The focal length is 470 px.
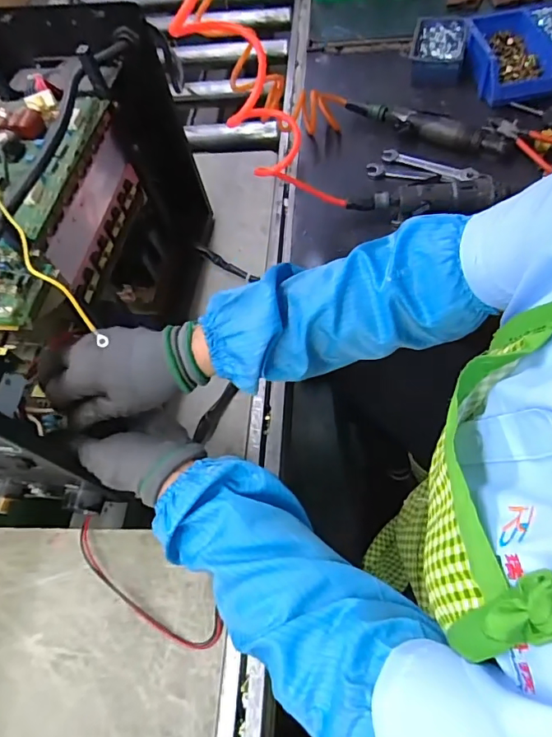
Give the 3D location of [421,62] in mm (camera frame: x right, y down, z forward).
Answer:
(261, -548, 796)

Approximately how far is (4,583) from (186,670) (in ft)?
0.722

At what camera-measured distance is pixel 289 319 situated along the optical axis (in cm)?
41.2

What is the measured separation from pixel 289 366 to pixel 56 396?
0.208 meters

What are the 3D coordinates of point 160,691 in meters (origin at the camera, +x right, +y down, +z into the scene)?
(-0.105, 0.297, 0.463)

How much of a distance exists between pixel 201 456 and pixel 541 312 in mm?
311

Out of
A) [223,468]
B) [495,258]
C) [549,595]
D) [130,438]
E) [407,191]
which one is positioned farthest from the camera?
[407,191]

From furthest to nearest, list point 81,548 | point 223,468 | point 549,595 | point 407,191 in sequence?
point 407,191, point 81,548, point 223,468, point 549,595

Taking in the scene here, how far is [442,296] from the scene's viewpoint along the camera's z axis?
0.362 metres

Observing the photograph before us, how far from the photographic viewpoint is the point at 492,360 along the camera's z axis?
0.956 ft

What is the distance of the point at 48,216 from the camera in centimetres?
44.3

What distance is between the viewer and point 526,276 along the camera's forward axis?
0.313 meters

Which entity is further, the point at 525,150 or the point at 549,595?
the point at 525,150

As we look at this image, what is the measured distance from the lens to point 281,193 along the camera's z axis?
2.455 ft

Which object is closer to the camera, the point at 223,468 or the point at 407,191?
the point at 223,468

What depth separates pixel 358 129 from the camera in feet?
2.679

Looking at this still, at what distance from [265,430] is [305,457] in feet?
2.128

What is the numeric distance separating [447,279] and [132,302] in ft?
1.461

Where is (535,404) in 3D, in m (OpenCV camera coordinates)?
(0.137, 0.019, 0.237)

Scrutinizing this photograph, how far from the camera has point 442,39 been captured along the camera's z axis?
2.664 feet

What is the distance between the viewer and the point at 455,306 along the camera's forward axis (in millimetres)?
362

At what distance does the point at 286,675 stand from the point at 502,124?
0.750m

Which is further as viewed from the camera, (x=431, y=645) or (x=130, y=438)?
(x=130, y=438)
